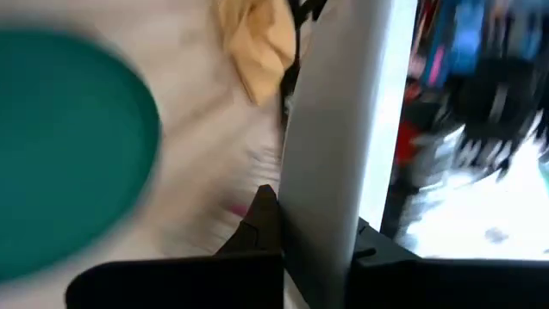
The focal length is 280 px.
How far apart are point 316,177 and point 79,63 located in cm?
30.6

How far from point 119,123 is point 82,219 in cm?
12.3

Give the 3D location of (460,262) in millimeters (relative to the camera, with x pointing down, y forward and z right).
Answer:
(14, 35, 24)

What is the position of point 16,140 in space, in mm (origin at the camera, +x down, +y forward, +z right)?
(-13, 260, -238)

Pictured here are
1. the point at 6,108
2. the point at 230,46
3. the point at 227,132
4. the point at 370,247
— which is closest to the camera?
the point at 370,247

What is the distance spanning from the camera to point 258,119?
71.3 cm

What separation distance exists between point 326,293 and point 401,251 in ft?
0.066

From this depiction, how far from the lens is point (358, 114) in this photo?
0.218 ft

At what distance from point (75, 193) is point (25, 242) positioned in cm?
6.2

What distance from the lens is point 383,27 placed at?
0.066m

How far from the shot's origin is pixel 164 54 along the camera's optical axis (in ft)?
1.299

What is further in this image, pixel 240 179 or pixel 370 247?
pixel 240 179

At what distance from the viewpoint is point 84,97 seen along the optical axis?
0.302 metres

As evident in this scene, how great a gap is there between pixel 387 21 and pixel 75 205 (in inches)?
14.82

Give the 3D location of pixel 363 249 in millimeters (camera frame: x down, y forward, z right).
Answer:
(21, 62, 20)

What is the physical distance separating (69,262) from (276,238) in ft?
1.293

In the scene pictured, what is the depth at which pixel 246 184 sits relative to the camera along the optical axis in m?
0.747

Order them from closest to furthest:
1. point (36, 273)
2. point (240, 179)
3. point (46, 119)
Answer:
point (46, 119) < point (36, 273) < point (240, 179)

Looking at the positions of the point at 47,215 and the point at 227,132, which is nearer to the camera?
the point at 47,215

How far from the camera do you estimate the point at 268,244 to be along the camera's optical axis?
64 mm

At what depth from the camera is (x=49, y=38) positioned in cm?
24.9

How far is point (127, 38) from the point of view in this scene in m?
0.341

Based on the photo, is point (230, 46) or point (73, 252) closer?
point (73, 252)
